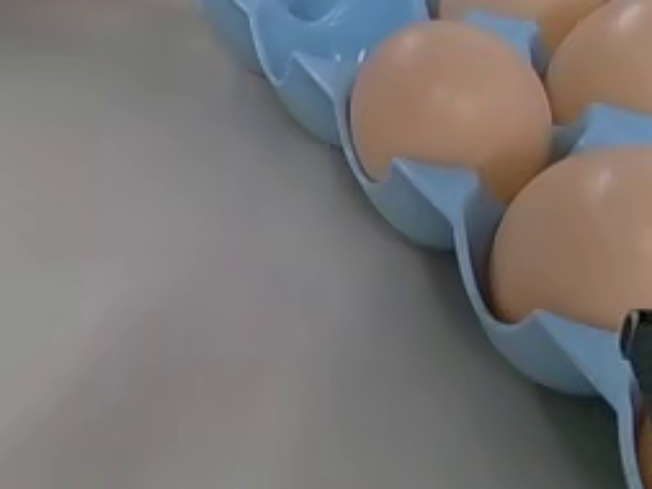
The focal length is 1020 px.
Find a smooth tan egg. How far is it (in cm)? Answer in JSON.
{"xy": [444, 93], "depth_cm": 20.4}
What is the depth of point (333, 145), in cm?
26.1
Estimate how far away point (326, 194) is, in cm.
24.7
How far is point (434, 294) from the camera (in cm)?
21.9
